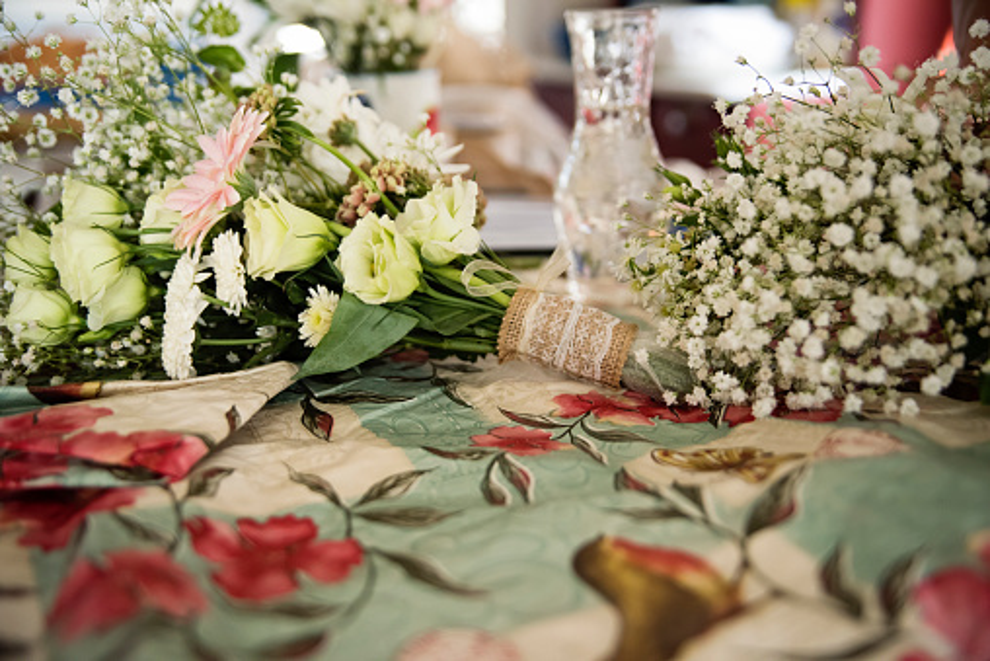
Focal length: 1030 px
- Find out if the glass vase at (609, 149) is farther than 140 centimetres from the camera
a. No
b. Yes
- a.
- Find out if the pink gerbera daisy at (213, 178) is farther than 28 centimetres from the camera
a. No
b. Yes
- b.
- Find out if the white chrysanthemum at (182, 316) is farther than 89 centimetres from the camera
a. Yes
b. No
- b.
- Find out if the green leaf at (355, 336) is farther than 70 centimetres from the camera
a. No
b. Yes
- a.
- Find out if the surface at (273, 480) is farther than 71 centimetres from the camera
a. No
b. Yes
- a.
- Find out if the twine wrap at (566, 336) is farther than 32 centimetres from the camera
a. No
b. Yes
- b.
